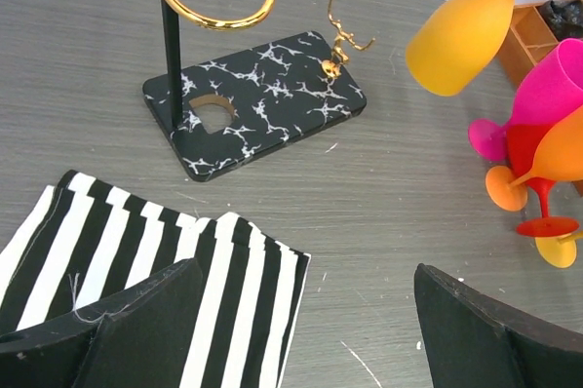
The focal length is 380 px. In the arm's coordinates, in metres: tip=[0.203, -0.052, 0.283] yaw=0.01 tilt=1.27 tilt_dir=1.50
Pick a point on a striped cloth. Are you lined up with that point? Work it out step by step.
Striped cloth: at (92, 238)
Going straight down, the gripper lands at: (240, 333)
Offset right in the image ≈ -0.154 m
Offset up in the image ≈ 0.086 m
Image right, in the arm's axes = (cos(yaw), sin(yaw)) = (cos(0.01), sin(0.01)) = (1.000, 0.010)
Image up, in the arm's axes = (-sin(yaw), cos(yaw)) = (-0.010, 1.000)
Move = offset right * image right + offset up * image up = -0.154 * (1.000, 0.010) + 0.086 * (-0.010, 1.000) = (-0.155, 0.084) m
Target = tip + move = (0.203, -0.052) + (-0.155, 0.084) = (0.048, 0.032) m
Length of the move = sqrt((-0.155)^2 + 0.084^2) = 0.176 m
Lined up (within 0.02 m)? 0.176 >= 0.02, so no
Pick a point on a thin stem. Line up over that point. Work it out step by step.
Thin stem: at (172, 55)
Going straight down, the gripper lands at: (240, 333)
Offset right in the image ≈ -0.089 m
Offset up in the image ≈ 0.222 m
Image right, in the arm's axes = (cos(yaw), sin(yaw)) = (cos(0.01), sin(0.01)) = (1.000, 0.010)
Image up, in the arm's axes = (-sin(yaw), cos(yaw)) = (-0.010, 1.000)
Move = offset right * image right + offset up * image up = -0.089 * (1.000, 0.010) + 0.222 * (-0.010, 1.000) = (-0.091, 0.221) m
Target = tip + move = (0.203, -0.052) + (-0.091, 0.221) = (0.112, 0.169) m
Length of the move = sqrt((-0.091)^2 + 0.221^2) = 0.239 m
Lined up already (within 0.02 m)? 0.239 >= 0.02, so no
